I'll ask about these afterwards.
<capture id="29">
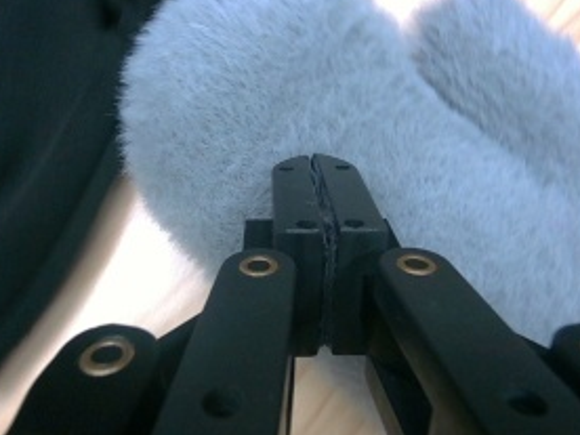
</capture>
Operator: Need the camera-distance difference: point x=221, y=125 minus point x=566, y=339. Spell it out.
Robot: seven centimetres
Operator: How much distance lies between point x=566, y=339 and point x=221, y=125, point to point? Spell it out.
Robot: ten centimetres
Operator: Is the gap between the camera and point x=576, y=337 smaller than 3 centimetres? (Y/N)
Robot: N
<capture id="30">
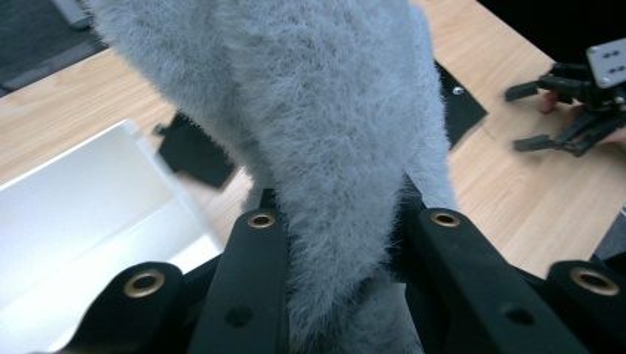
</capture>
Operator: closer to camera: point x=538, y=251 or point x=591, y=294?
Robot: point x=591, y=294
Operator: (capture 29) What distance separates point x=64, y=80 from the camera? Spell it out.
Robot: fifteen centimetres
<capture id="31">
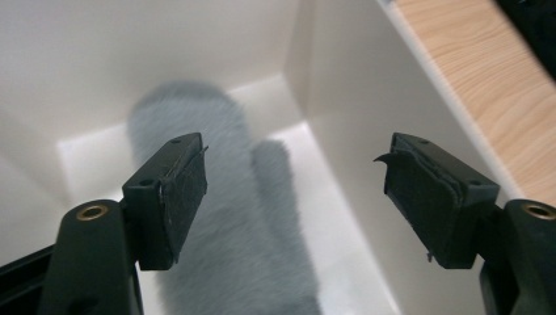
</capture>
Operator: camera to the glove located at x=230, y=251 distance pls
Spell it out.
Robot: twenty-two centimetres
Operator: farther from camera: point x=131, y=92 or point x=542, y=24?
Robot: point x=542, y=24
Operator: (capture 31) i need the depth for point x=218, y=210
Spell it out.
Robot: twenty-three centimetres
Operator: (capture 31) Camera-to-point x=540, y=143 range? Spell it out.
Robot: thirty centimetres
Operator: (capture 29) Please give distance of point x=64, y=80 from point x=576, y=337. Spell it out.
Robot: sixteen centimetres
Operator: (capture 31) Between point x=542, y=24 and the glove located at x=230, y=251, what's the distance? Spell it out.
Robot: forty-three centimetres
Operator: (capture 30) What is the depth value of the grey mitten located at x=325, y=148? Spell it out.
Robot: eight centimetres
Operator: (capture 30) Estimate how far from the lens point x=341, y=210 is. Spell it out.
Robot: eight centimetres
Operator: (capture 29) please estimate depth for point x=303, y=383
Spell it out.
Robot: twelve centimetres
